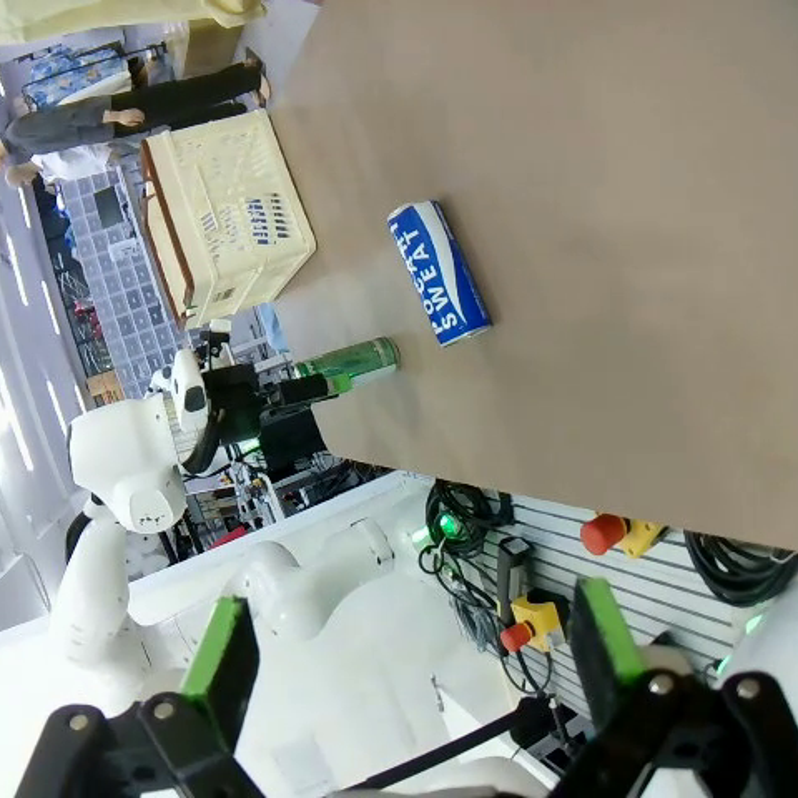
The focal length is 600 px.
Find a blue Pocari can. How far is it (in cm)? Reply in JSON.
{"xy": [436, 261], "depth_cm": 50.9}
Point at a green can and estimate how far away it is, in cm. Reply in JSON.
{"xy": [373, 358], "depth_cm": 73.4}
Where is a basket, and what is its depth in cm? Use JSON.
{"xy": [228, 220], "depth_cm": 79.3}
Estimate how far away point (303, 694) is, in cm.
174.4
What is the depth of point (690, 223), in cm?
30.2
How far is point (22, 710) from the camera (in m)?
1.481
